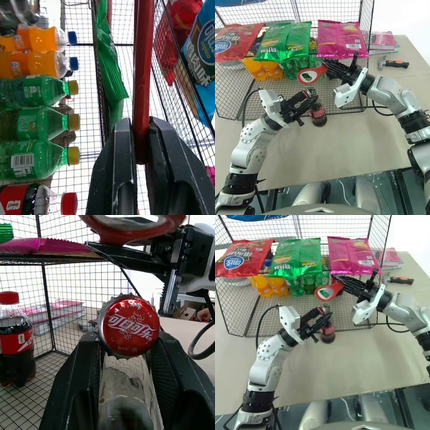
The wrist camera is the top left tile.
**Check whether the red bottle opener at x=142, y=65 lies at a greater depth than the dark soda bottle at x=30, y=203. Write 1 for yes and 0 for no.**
0

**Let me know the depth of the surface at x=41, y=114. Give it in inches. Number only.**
12.4

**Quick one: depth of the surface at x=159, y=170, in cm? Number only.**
6.2

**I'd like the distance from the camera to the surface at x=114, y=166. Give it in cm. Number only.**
6.3

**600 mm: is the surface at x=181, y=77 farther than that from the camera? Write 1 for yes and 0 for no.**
0

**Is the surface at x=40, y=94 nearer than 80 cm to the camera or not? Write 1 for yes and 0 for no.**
1

